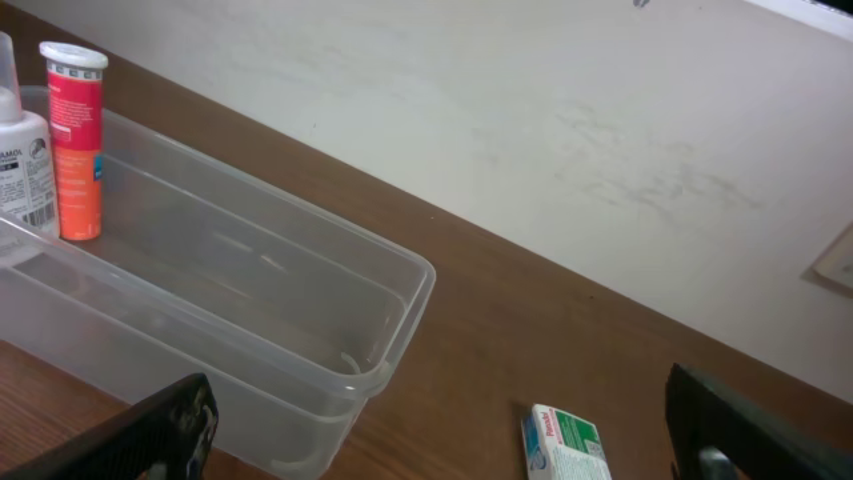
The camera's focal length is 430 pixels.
[request] Suppose two grippers wait at opposite side edges of the image. Which one, right or left, has the shorter reach to the white cap near 67,54?
A. left
B. right
[reply] A
[request] Suppose the image is a map with north at the top. Is the white cap near 67,54 north of the white bottle near 28,186?
A. yes
B. no
[reply] A
[request] Suppose a hand presses on the camera-view right side of the white cap near 67,54 and shoves it sideways; will the white cap near 67,54 go away from the gripper or toward the gripper?
A. away from the gripper
B. toward the gripper
[reply] A
[request] Sorting the white bottle near 28,186 and the white cap near 67,54 by pixel row counted from the top, smallest first, which ends up first in the list: the white bottle near 28,186 or the white cap near 67,54?
A. the white cap
B. the white bottle
[reply] A
